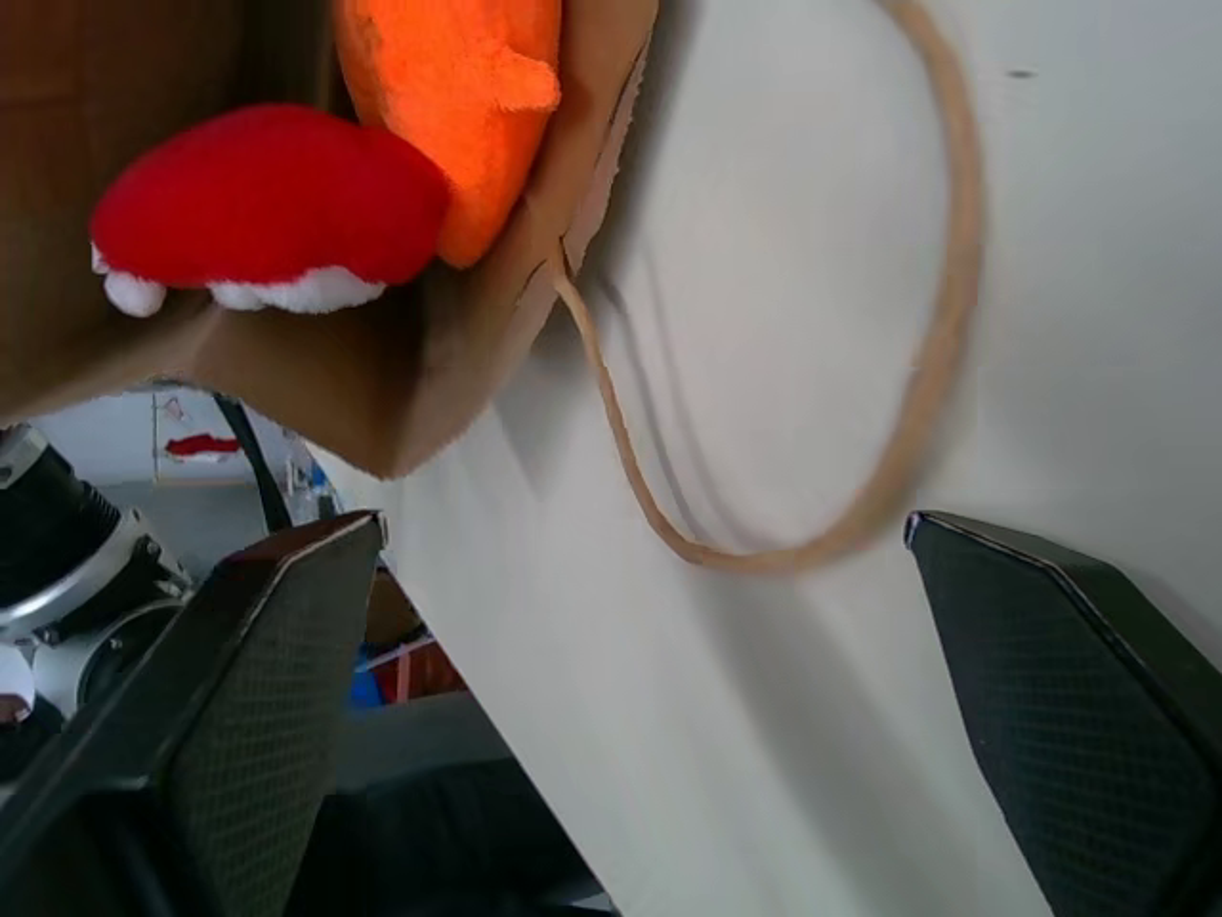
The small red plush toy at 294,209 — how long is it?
Approximately 73 mm.
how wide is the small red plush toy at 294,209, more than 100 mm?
Nope.
